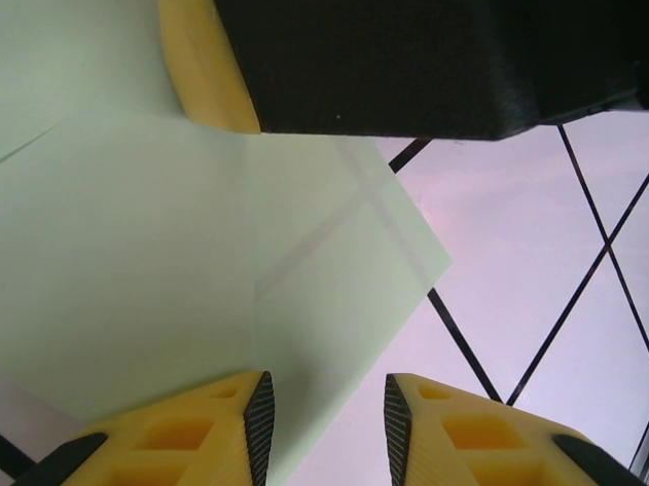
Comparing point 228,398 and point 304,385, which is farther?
point 304,385

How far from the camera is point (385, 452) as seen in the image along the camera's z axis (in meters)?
0.121

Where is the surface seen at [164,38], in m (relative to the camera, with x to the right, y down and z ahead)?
(-0.031, -0.040, 0.078)

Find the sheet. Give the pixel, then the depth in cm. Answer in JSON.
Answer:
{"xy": [130, 262], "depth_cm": 8.6}

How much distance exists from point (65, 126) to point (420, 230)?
0.097 m

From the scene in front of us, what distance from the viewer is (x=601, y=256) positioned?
188 mm

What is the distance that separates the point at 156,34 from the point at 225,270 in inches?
2.16

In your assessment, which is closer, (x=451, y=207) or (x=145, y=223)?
(x=145, y=223)

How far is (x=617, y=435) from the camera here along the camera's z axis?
0.640ft

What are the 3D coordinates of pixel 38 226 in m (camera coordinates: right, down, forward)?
(-0.055, -0.003, 0.078)

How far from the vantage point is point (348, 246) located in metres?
0.114

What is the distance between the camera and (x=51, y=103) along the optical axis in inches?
3.10

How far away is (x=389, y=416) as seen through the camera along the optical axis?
0.089 metres

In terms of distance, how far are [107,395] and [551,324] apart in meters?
0.162

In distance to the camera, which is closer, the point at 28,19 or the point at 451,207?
the point at 28,19

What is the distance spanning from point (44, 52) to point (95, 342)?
0.190 feet

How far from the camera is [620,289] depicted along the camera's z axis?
0.198 m

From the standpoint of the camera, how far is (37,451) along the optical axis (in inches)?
3.04
